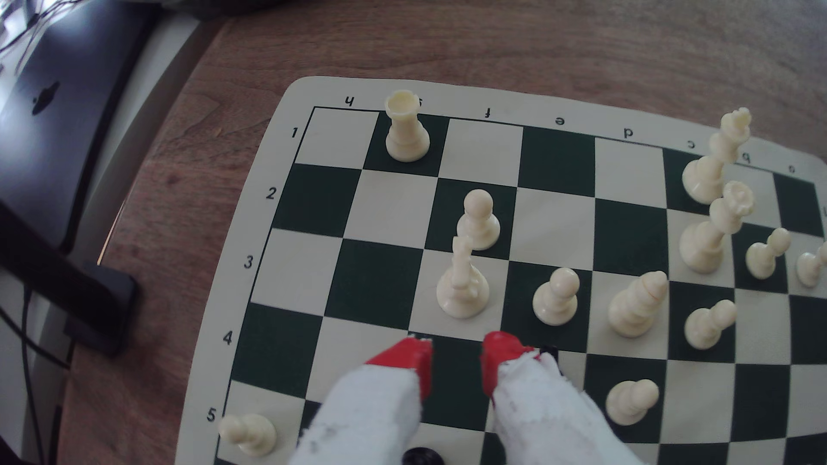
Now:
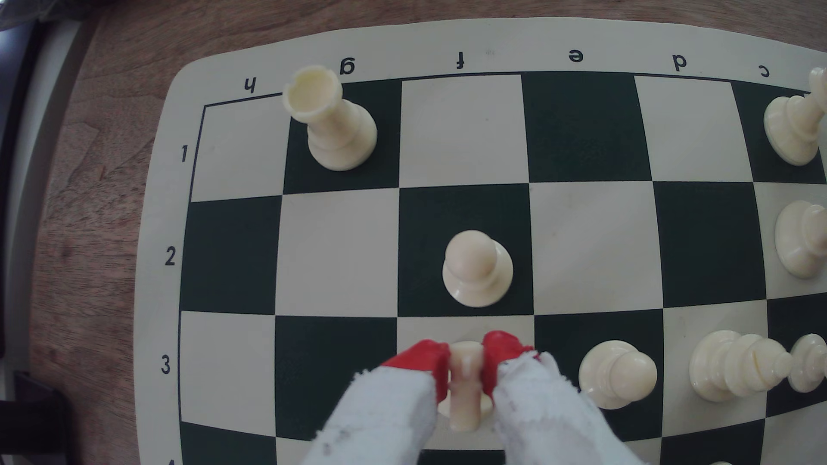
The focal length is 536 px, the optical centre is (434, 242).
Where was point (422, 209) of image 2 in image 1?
[449, 192]
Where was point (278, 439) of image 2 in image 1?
[324, 318]
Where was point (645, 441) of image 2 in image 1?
[571, 354]
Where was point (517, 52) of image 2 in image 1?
[524, 113]
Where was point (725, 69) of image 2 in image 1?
[660, 140]
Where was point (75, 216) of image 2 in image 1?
[187, 157]
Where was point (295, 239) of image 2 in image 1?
[366, 196]
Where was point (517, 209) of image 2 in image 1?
[507, 201]
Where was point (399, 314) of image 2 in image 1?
[426, 247]
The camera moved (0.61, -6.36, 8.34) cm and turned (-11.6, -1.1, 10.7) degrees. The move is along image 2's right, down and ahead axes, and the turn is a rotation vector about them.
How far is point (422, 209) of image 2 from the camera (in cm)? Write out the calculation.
In image 1: (449, 192)
Lens distortion: small
With the camera's turn undone = (449, 192) rotated by (11.6, 1.1, -10.7) degrees = (440, 76)
Parallax in y = 76 - 209 = -133 px
Pixels from centre = 76 - 242 = -166 px
Depth = (focal length * move down - pixels from centre * move ahead) / parallax = (536 * (-6.36) - (-166) * 8.34) / (-133) = (-3408.96 - (-1384.44)) / (-133) = -2024.52 / (-133) = 15.2 cm
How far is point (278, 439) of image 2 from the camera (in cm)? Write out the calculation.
In image 1: (324, 318)
Lens distortion: too large to triangulate
Estimated depth ~ 14.2 cm
